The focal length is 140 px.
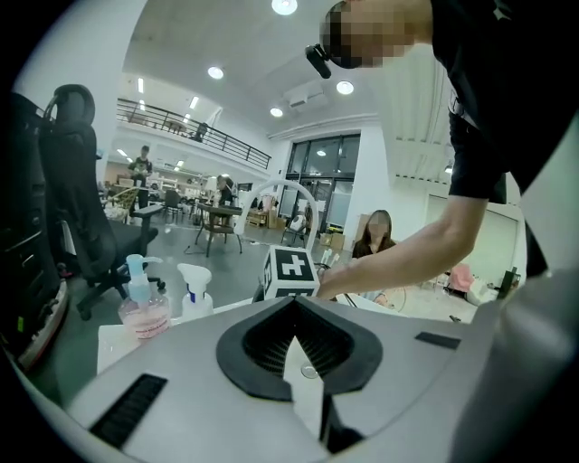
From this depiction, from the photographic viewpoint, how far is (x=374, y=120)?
3.617 meters

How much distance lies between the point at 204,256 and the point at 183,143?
497.7 cm

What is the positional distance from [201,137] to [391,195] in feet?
23.726

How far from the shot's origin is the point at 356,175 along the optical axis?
4.229 meters

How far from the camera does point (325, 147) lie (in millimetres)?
5281

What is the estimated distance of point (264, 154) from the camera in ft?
21.152

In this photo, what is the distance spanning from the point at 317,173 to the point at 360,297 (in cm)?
571.1

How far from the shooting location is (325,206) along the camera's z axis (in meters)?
5.291

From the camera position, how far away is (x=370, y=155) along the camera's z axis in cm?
391.0

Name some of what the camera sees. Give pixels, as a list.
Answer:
- pink pump bottle (145, 307)

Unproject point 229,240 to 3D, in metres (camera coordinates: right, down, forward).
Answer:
(-1.191, 0.220, 2.549)

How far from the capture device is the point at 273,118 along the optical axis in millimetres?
5282

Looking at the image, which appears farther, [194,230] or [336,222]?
[336,222]

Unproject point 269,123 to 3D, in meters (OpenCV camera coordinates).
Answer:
(-1.018, -5.241, 5.669)

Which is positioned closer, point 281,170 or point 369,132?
point 369,132

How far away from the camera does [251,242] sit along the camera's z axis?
2767mm

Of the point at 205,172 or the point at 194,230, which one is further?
the point at 205,172

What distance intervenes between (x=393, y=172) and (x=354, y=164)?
2001 mm
